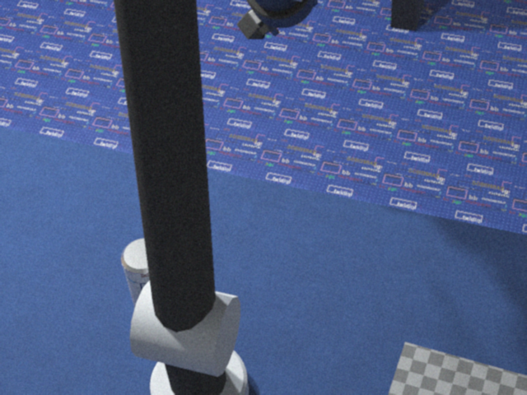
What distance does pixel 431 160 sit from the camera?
234.5cm

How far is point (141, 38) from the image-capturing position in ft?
2.540

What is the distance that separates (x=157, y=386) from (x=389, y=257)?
0.358 m

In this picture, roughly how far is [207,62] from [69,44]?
0.410 metres

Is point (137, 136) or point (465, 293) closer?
point (137, 136)

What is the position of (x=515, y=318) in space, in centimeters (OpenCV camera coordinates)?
(31.8, 15.2, 120.7)

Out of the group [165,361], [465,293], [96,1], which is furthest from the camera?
[96,1]

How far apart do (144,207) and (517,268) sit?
22.51 inches

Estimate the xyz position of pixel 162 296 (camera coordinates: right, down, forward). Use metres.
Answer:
(-0.103, 0.101, 0.977)

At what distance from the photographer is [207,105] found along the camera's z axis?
2516 millimetres

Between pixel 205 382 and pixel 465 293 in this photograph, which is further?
pixel 465 293

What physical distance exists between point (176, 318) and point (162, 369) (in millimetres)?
180

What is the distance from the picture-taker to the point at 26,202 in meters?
1.384

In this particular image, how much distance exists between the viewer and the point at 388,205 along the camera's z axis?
2260 millimetres

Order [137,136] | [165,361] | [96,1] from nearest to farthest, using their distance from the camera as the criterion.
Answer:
[137,136] < [165,361] < [96,1]

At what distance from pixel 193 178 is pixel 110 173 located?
55.4cm

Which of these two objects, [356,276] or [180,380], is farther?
[356,276]

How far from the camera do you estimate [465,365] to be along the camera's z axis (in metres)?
1.166

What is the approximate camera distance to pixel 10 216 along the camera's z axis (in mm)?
1367

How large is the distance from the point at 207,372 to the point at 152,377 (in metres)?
0.143

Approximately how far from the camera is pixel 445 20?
2.681 metres

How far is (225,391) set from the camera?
3.692 feet

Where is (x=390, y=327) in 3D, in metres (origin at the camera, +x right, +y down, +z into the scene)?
(0.161, 0.165, 1.209)
